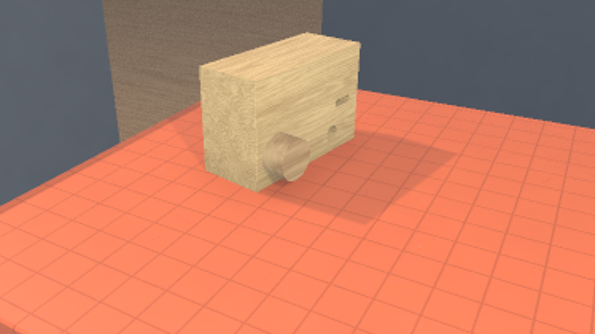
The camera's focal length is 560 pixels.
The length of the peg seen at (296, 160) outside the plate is 0.024 m.
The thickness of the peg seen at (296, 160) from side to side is 0.042 m.
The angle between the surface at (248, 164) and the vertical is 0 deg.
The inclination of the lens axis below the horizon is 27 deg.
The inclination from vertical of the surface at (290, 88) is 0 deg.
